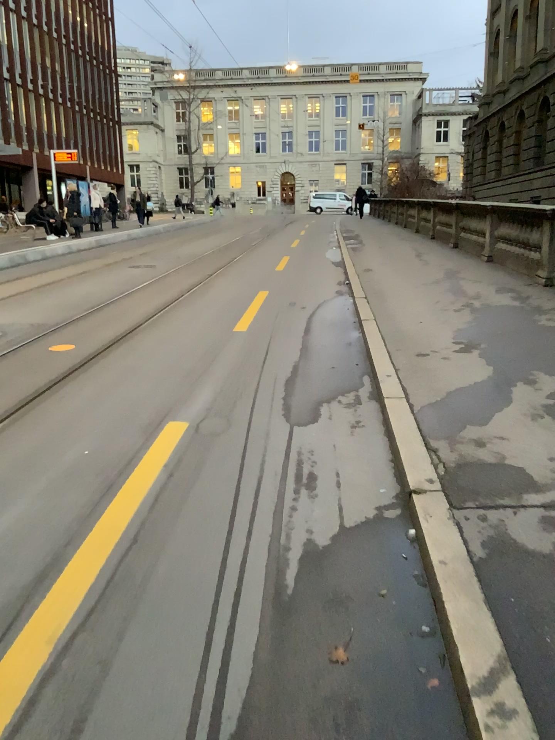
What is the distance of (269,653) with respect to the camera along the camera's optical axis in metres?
2.06

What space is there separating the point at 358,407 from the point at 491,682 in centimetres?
267

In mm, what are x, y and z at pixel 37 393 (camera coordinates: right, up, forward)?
(-1917, -251, 4941)

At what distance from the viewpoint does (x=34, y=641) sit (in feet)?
7.00

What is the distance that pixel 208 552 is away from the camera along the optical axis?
8.71 ft

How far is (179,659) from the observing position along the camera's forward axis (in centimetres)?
204

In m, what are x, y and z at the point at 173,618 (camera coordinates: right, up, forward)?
(-0.37, -0.93, 2.24)

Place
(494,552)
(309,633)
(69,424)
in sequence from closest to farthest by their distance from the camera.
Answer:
1. (309,633)
2. (494,552)
3. (69,424)

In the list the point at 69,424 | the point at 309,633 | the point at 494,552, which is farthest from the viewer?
the point at 69,424

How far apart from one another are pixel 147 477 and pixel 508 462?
1.94m

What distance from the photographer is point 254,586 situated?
7.93ft

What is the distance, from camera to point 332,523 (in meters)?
2.87

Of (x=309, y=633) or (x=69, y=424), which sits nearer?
(x=309, y=633)

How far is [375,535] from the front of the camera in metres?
2.75

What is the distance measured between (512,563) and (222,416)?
2371 mm

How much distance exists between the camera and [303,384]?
16.2 ft

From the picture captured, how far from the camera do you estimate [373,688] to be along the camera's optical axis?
74.7 inches

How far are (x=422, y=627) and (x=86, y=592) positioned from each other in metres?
1.27

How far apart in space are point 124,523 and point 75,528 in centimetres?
22

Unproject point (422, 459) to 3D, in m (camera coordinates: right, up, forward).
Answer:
(0.79, -0.53, 3.33)

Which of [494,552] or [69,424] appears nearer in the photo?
[494,552]

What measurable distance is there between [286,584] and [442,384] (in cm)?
247
